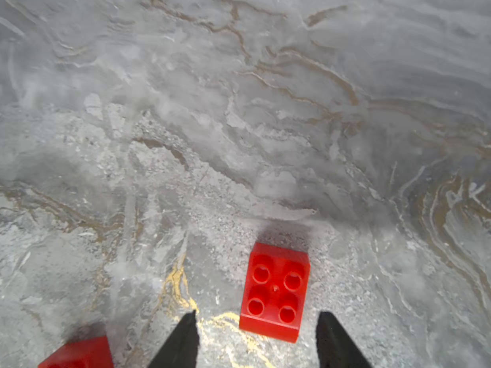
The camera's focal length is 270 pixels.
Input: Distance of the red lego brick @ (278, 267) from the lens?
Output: That's 14.1 centimetres.
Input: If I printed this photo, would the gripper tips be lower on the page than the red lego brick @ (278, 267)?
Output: Yes.
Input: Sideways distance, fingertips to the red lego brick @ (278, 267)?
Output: Roughly 0.8 centimetres to the right for the red lego brick @ (278, 267).
